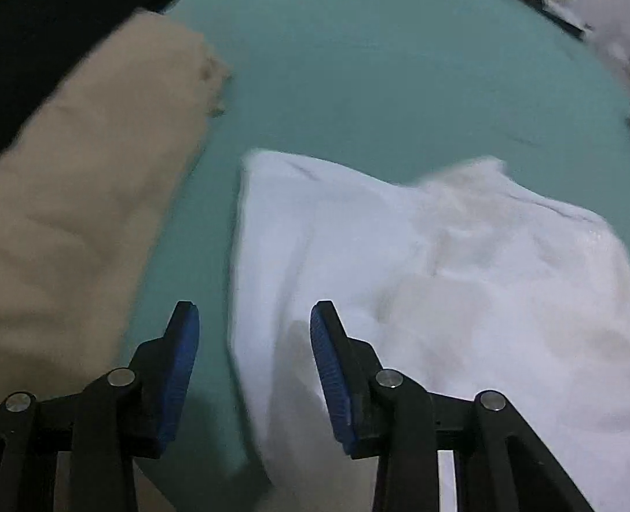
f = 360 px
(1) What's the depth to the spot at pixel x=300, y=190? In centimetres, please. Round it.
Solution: It's about 18 cm away.
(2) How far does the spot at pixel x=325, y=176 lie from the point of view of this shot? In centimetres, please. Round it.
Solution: About 18 cm from the camera.
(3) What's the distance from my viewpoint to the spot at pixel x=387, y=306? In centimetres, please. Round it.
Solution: It's 14 cm away.
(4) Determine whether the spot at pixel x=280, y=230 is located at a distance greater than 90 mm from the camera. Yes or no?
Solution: Yes.
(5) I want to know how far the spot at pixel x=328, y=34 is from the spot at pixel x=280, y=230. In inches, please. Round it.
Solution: Roughly 9 in in a straight line.
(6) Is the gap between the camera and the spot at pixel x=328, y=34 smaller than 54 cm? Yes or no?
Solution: Yes.
